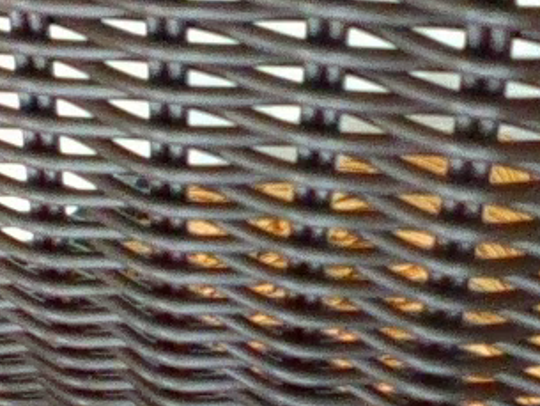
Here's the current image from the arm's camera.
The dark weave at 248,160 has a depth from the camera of 0.18 metres.
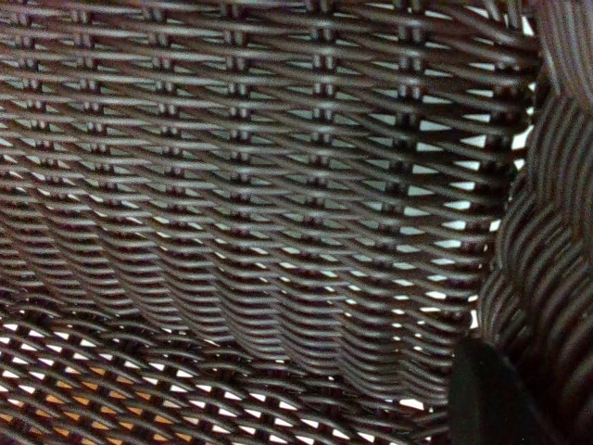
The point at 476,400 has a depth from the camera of 0.10 metres.
